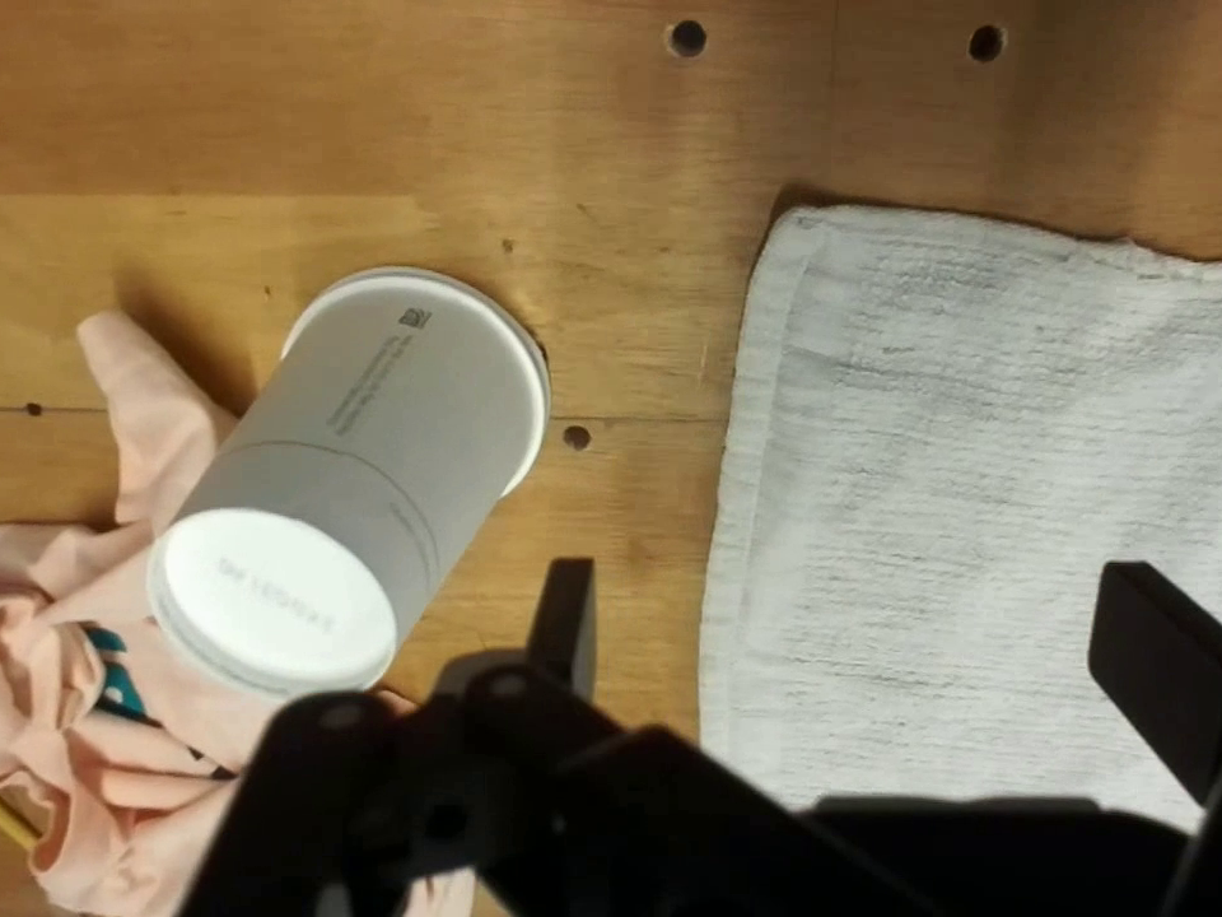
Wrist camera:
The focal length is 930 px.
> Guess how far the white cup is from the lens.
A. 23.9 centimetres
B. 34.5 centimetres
A
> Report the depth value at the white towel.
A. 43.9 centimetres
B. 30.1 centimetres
B
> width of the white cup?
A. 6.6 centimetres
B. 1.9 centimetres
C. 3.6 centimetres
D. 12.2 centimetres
A
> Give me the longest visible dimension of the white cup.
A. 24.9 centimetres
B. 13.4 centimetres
B
